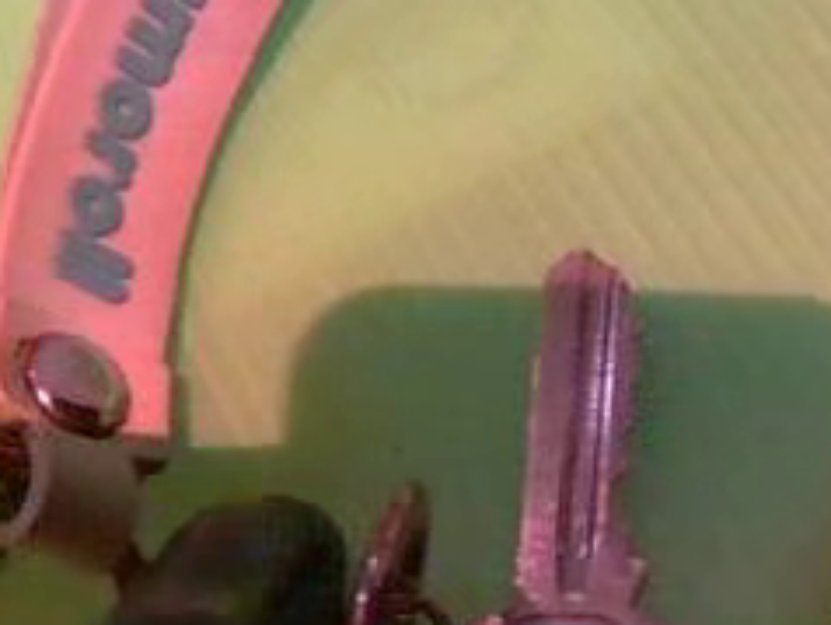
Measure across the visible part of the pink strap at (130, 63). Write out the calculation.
Actual size ≈ 1.7 cm
Endpoints: (38, 35), (238, 97)
Size in the image = sqrt((238 - 38)^2 + (97 - 35)^2) = 209 px
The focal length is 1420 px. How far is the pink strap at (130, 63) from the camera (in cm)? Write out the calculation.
Distance = focal length * actual size / size in the image = 1420 * 1.7 / 209 = 11.6 cm
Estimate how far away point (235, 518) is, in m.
0.104
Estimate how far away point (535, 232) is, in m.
0.123
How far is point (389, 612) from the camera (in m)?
0.105
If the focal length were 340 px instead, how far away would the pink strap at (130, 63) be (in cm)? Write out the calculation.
Distance = focal length * actual size / size in the image = 340 * 1.7 / 209 = 2.8 cm
